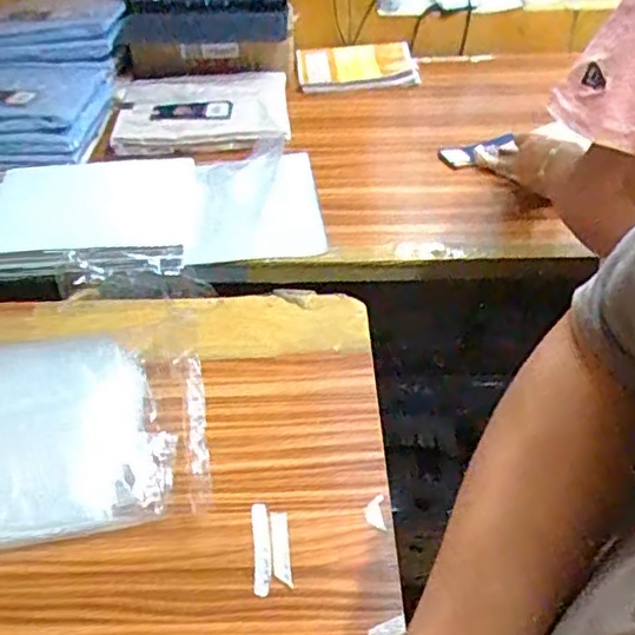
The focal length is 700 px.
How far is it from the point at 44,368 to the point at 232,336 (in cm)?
18.8

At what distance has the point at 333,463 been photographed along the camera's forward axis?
1.984ft

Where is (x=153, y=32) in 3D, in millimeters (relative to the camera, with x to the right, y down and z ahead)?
(-258, -448, 1088)

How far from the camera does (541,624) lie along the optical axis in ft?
1.173

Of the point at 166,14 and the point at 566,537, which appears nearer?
the point at 566,537

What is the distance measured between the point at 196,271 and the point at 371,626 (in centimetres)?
44.8

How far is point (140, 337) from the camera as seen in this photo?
680mm

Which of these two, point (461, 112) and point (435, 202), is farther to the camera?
point (461, 112)

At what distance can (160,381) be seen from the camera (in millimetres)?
670

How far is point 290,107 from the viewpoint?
3.650ft

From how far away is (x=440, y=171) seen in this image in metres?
0.981

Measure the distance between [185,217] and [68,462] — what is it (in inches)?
22.70

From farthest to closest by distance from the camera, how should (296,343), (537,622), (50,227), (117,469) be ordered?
(50,227) → (296,343) → (117,469) → (537,622)

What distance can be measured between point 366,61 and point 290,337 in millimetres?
695

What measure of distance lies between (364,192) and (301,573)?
0.558 meters

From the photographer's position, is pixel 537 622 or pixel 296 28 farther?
pixel 296 28

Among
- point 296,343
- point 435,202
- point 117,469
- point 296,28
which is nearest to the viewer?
point 117,469

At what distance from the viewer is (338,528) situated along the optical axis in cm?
55.5

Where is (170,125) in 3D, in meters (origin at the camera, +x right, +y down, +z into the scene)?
(-0.215, -0.280, 1.009)

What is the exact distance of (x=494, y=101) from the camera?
3.717 feet

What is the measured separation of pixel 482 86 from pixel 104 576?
986 millimetres

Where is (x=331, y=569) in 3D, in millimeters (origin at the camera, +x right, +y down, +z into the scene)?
(11, 191, 528)

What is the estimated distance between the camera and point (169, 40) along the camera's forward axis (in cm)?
108.1
